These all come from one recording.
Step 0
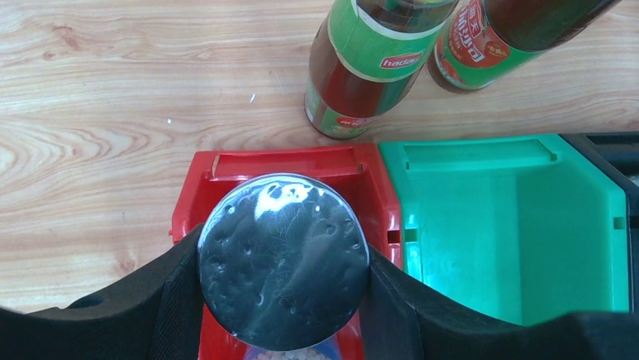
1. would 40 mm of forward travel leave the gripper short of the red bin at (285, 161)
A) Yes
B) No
A
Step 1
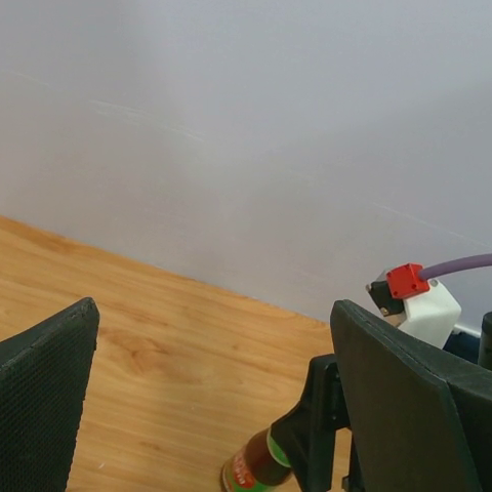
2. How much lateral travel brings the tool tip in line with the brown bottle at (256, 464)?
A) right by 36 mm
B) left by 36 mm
A
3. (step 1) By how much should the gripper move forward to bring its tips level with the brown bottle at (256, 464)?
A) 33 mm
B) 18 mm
A
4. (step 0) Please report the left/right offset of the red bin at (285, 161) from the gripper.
Left by 7 mm.
